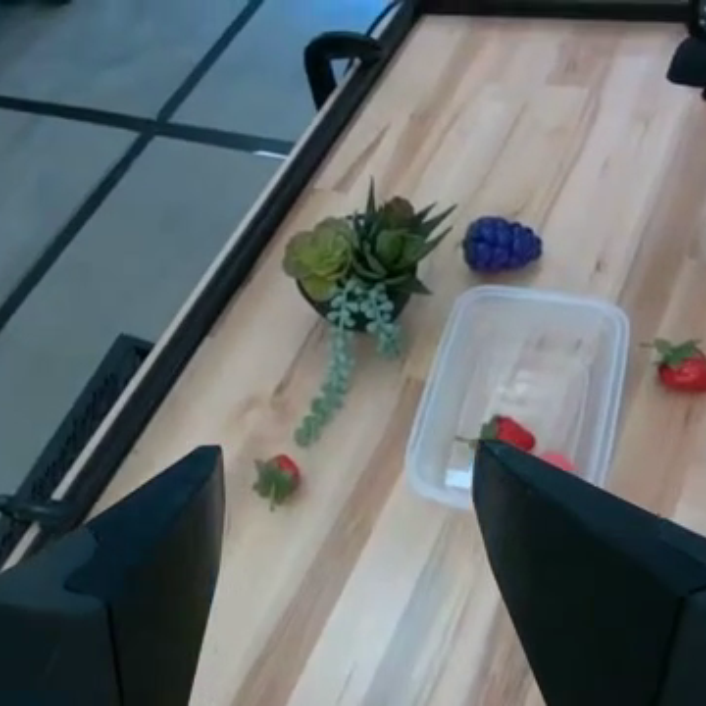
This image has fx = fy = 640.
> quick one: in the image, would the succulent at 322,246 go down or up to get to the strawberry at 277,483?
down
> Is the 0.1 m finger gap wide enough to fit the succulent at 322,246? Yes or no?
yes
